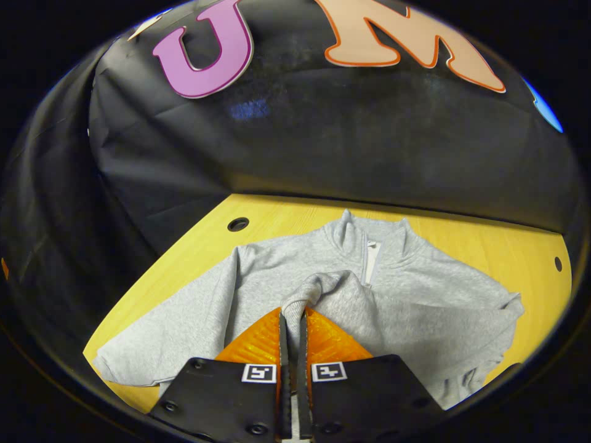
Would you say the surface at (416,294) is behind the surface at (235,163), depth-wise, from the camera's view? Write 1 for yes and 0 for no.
0
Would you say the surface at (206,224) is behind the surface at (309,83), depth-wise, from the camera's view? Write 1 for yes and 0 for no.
1
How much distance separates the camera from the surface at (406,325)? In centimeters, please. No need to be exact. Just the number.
17
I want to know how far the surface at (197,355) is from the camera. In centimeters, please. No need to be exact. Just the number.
18
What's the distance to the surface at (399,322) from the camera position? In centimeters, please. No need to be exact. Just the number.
17
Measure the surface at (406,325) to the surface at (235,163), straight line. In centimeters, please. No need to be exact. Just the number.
48
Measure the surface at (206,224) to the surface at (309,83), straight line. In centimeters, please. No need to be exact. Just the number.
45
